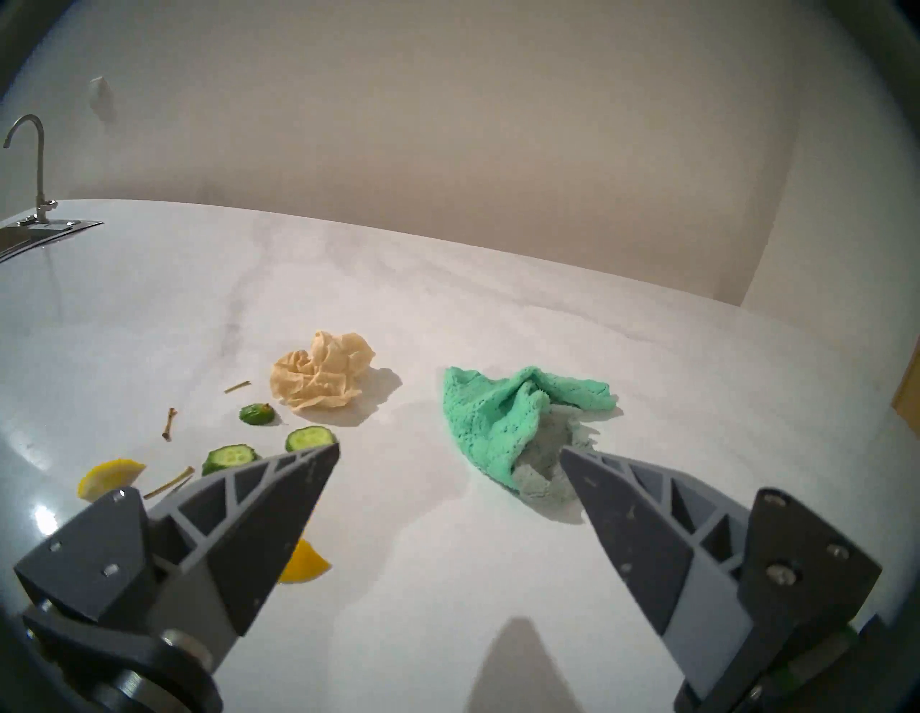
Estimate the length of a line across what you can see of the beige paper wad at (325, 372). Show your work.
Actual span ≈ 7.4 cm
Edge pixels: (282, 404), (367, 343)
Span in the image = √((367 − 282)² + (404 − 343)²) = 105 px
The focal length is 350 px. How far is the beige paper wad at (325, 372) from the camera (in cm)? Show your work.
Distance from the camera = focal length × actual span ÷ span in the image = 350 × 7.4 ÷ 105 = 24.7 cm
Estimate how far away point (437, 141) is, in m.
0.86
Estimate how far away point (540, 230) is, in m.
0.94
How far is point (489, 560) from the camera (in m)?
0.16
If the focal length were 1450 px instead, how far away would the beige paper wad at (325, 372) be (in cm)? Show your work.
Distance from the camera = focal length × actual span ÷ span in the image = 1450 × 7.4 ÷ 105 = 102.2 cm
